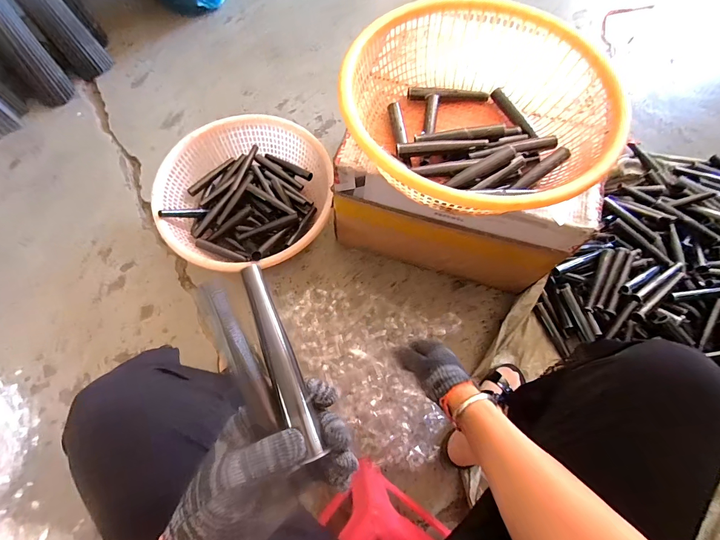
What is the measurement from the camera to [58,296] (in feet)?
2.601

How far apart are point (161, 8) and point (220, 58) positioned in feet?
1.109

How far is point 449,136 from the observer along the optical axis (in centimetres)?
59.0

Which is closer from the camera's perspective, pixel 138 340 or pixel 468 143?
pixel 468 143

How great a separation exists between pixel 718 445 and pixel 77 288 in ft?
3.627

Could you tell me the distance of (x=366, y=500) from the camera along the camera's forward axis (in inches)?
19.77

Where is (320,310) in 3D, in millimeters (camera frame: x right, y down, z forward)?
(-93, 95, 805)

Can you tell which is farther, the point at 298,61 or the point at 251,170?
the point at 298,61

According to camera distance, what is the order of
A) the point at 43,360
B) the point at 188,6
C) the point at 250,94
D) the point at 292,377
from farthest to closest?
the point at 188,6, the point at 250,94, the point at 43,360, the point at 292,377

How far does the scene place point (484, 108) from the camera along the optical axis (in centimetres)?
66.5

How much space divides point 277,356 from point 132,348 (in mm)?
681

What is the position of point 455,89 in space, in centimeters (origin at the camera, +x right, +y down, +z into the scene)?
(17.2, -33.1, 65.7)

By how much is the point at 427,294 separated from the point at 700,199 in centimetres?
65.3

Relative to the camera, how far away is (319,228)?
0.761 meters

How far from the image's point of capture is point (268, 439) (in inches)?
9.09

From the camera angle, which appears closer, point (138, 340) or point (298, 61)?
point (138, 340)

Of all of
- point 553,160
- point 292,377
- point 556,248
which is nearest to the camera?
point 292,377

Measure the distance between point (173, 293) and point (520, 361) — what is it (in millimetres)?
802

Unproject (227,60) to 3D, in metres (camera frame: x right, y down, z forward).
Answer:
(-0.418, -0.659, 1.097)

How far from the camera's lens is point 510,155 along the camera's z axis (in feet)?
1.785

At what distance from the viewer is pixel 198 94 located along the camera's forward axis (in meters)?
1.042

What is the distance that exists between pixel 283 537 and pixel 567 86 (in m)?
0.751

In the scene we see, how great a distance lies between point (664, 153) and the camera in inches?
38.38
